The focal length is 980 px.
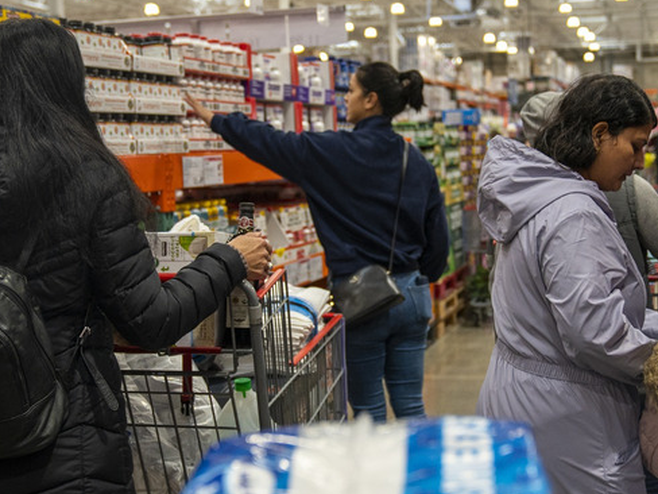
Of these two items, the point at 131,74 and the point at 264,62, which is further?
the point at 264,62

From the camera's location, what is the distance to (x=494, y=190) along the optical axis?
7.72 ft

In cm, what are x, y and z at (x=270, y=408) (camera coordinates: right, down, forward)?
(-15, 41, 245)

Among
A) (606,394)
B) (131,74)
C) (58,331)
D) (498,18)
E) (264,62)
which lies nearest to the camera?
(58,331)

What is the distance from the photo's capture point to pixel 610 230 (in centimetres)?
220

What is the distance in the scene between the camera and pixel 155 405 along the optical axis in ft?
8.61

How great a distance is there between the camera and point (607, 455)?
2.28 m

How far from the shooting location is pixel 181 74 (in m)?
4.70

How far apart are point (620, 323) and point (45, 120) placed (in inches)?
50.6

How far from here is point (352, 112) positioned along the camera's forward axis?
384cm

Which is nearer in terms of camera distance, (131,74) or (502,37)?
(131,74)

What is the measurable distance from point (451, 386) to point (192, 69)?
9.38ft

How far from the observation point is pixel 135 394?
262 cm

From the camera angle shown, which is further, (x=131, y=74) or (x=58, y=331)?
(x=131, y=74)

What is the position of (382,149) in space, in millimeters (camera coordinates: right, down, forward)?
(202, -370, 3705)

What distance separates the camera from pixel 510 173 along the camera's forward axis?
2.32m

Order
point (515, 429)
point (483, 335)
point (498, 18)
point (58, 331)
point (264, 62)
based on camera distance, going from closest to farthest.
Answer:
point (515, 429) → point (58, 331) → point (264, 62) → point (483, 335) → point (498, 18)

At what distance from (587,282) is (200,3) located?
22.1m

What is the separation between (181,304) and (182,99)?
9.48 ft

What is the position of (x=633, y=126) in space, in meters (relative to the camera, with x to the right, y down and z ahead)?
(0.71, -0.28, 2.27)

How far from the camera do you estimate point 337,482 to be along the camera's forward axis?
888 mm

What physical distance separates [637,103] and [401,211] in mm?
1567

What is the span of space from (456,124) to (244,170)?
241 inches
